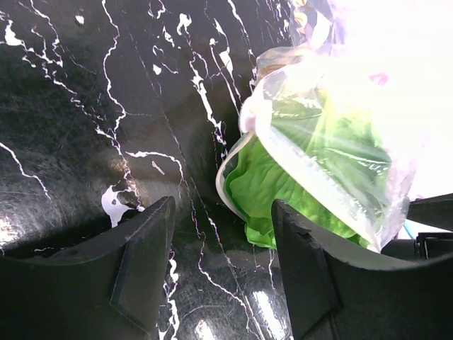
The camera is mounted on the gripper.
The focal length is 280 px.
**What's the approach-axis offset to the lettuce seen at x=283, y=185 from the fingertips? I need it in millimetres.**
27 mm or so.

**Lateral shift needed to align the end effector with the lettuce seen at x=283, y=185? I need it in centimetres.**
Estimate: 3.8 cm right.

